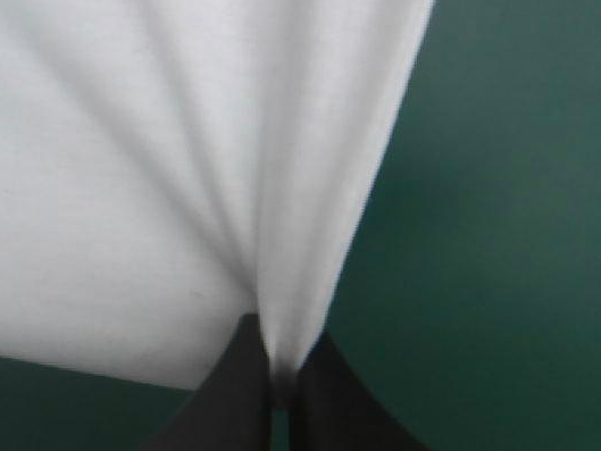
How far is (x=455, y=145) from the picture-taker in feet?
0.592

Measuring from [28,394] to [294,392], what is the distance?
0.483 ft

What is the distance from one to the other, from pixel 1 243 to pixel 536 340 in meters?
0.183

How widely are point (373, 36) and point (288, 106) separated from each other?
31 millimetres

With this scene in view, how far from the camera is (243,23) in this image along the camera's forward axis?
164 millimetres

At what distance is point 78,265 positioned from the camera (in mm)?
188

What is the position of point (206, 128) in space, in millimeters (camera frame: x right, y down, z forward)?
(-29, -30, 171)

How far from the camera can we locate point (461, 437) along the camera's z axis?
20.7cm

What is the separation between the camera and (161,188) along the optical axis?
0.179 m

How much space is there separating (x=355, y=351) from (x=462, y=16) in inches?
4.56

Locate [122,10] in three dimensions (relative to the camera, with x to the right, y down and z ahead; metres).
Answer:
(-0.053, -0.064, 0.165)

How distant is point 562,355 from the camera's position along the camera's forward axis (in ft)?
0.642

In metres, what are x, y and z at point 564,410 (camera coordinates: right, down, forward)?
(0.090, 0.063, 0.201)

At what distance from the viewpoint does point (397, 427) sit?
0.260 ft

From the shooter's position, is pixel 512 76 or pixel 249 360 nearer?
pixel 249 360

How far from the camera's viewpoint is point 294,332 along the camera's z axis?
0.110 m

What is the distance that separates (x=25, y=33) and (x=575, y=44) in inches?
6.56

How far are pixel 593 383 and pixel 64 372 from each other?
0.184 metres

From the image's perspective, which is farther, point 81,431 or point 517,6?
point 81,431

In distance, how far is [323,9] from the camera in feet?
0.518

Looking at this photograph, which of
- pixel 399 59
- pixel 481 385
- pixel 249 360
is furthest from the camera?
pixel 481 385

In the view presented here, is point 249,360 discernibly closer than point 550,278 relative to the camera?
Yes

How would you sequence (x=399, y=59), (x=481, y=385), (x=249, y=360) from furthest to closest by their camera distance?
(x=481, y=385)
(x=399, y=59)
(x=249, y=360)
